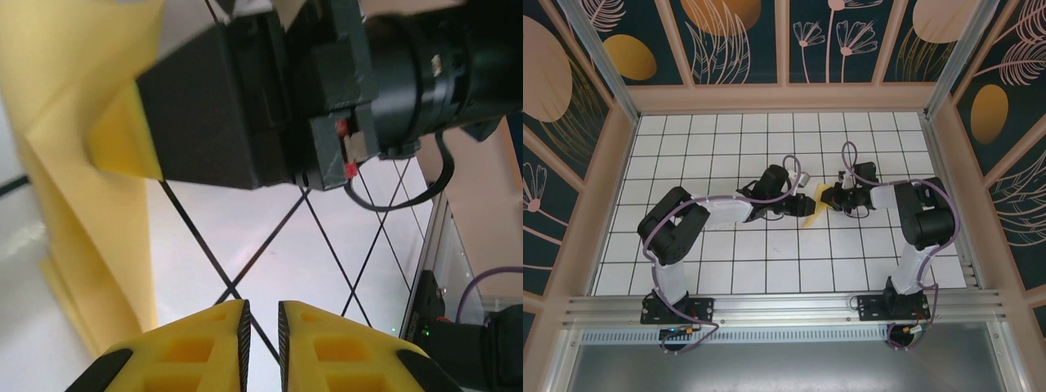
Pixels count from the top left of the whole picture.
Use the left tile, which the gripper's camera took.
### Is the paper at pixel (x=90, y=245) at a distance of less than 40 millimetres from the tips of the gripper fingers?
no

